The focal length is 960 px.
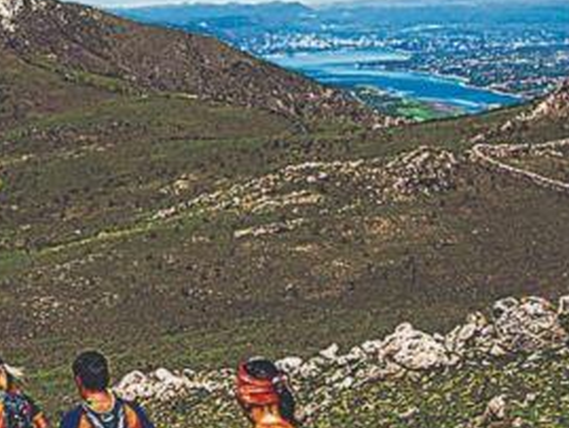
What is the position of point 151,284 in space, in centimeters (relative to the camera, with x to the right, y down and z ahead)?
(-857, 458, 6142)

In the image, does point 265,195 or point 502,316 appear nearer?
point 502,316

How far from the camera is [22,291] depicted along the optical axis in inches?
2464

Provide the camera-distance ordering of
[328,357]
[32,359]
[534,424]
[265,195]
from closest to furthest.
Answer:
[534,424]
[328,357]
[32,359]
[265,195]

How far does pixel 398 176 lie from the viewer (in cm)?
7457

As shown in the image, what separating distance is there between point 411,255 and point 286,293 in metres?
9.04

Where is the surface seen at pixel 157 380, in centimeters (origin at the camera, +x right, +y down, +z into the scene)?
(-459, 601, 3430)

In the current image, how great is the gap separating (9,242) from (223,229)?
62.1 feet

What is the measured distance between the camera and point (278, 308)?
183ft

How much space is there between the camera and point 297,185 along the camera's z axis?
256 feet

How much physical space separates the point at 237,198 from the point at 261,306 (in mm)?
22565

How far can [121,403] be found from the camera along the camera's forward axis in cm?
977

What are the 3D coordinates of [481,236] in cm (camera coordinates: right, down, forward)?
(1294, 154, 6407)

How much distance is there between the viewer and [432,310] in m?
50.5

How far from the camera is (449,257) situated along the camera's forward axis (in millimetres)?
61056

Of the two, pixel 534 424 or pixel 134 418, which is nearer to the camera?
pixel 134 418

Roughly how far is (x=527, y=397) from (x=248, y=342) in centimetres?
2483

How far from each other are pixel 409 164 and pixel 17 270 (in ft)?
101

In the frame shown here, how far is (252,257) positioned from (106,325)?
12.2 meters

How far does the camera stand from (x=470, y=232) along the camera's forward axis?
2557 inches

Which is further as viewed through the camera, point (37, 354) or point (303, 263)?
point (303, 263)

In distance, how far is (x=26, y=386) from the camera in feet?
143

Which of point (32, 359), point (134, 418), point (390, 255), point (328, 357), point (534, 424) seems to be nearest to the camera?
point (134, 418)
